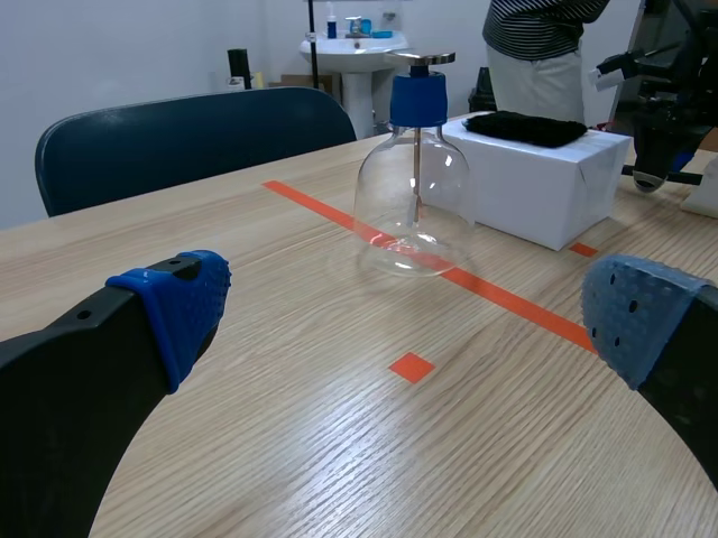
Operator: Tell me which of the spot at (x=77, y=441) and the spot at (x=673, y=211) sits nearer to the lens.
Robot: The spot at (x=77, y=441).
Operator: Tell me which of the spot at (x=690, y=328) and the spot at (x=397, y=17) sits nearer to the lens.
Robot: The spot at (x=690, y=328).
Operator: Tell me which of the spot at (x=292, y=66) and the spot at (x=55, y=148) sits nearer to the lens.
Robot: The spot at (x=55, y=148).
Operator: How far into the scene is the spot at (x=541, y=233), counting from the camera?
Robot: 0.38 m.
